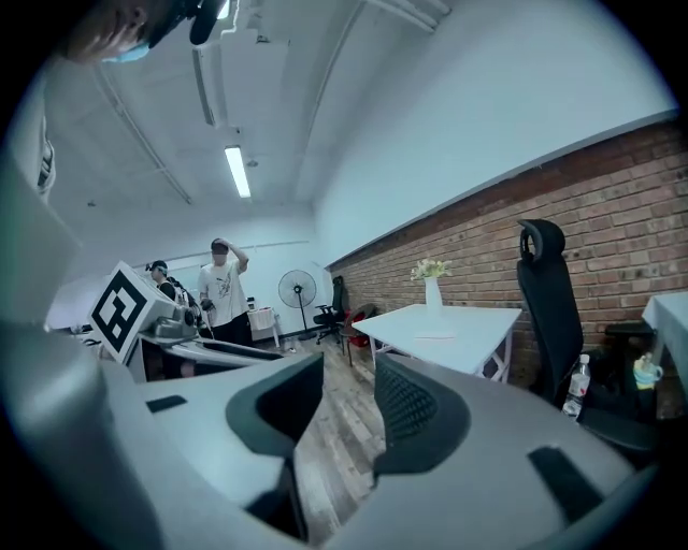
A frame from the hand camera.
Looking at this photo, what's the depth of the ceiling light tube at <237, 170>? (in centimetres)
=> ~188.9 cm
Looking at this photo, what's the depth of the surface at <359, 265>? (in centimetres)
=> ~240.5 cm
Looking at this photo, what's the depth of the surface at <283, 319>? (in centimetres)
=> ~335.3 cm
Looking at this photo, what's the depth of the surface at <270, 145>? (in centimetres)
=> ~198.2 cm
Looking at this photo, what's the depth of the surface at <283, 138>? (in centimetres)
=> ~190.4 cm
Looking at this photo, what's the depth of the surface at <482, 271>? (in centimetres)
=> ~85.6 cm
